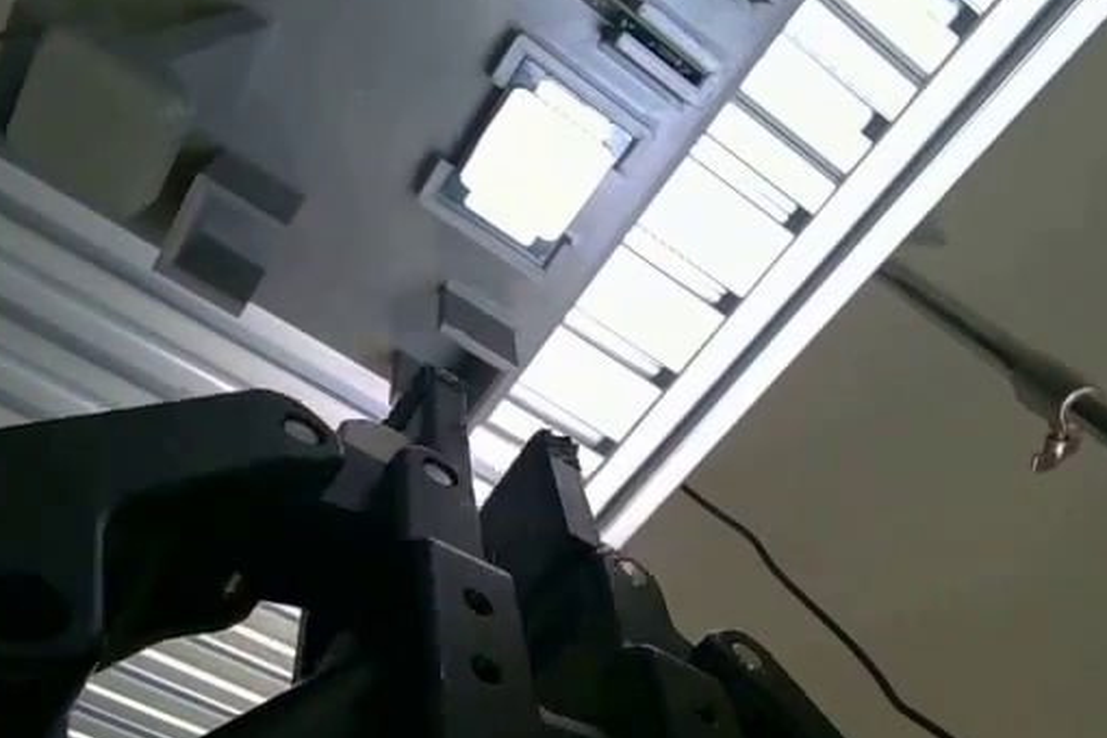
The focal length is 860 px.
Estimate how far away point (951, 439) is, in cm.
130.5
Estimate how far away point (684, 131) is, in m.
0.301
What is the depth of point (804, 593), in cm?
144.2
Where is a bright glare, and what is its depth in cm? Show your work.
Pixel: (541, 157)
Endpoints: (494, 224), (580, 102)
Span in the image = sqrt((580 - 494)^2 + (224 - 102)^2) = 149 px
Actual span: about 4.9 cm
Distance = focal length * actual span / span in the image = 860 * 4.9 / 149 = 28.3 cm
